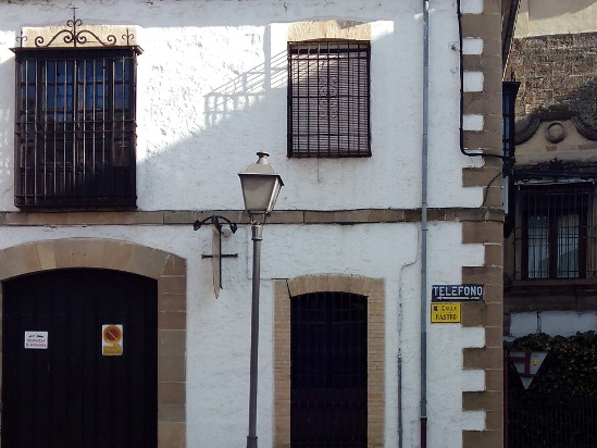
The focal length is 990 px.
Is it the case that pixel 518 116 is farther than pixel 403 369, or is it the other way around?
pixel 518 116

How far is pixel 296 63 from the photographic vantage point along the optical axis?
11.7m

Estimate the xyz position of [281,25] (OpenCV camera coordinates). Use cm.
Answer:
(-21, -232, 1169)

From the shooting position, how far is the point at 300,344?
11.5 m

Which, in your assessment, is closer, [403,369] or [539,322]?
[403,369]

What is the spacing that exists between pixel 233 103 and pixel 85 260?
98.9 inches

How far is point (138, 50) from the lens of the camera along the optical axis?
11.6 m

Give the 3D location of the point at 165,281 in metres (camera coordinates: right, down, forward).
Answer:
(-1.54, 0.66, 11.41)

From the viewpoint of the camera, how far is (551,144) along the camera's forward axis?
17884mm

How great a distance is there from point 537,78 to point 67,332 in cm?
1033

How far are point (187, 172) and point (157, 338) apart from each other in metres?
1.98

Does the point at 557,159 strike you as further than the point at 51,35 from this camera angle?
Yes

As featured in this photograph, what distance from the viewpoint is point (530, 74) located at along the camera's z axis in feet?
59.6

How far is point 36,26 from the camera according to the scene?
11.7m

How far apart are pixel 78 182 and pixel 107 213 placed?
19.5 inches

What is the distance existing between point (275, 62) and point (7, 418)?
523 cm

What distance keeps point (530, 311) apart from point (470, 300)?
6420 millimetres

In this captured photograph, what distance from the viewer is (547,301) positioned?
688 inches

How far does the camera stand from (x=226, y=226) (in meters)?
11.5

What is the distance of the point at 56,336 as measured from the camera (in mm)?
11588

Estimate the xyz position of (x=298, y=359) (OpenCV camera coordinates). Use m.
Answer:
(0.00, 1.57, 11.49)
